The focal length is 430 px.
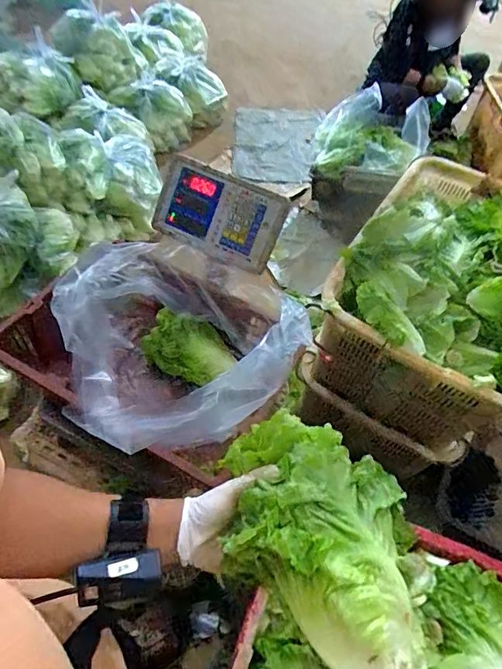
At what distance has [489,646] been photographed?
653 millimetres

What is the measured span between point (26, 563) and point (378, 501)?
31.1 cm

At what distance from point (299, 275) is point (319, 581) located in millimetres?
1705

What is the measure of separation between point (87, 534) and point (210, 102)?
242.6cm

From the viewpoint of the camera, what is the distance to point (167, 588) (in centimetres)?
106.3

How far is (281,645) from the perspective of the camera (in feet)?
2.356

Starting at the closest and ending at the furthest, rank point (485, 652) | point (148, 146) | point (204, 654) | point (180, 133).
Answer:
point (485, 652) < point (204, 654) < point (148, 146) < point (180, 133)

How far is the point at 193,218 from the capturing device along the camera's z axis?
822mm

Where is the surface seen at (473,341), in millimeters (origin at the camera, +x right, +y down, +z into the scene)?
(456, 13, 887)

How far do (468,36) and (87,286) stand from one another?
2.139 m

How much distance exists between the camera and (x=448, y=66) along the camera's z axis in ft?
6.608

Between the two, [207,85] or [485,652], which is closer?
[485,652]

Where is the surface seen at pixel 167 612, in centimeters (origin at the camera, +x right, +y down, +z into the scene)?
(-20.7, 69.1, 107.5)

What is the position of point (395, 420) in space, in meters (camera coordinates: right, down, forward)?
(0.369, 0.221, 1.107)

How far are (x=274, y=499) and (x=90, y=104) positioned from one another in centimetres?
206.7

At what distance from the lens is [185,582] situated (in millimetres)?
1077

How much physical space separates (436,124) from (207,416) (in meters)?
2.368

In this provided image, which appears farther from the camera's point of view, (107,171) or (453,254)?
(107,171)

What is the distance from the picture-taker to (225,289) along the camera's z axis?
78.1 centimetres

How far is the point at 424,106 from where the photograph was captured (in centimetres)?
179.7

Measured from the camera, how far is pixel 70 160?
5.202 ft

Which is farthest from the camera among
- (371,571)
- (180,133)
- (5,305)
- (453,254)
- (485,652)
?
(180,133)
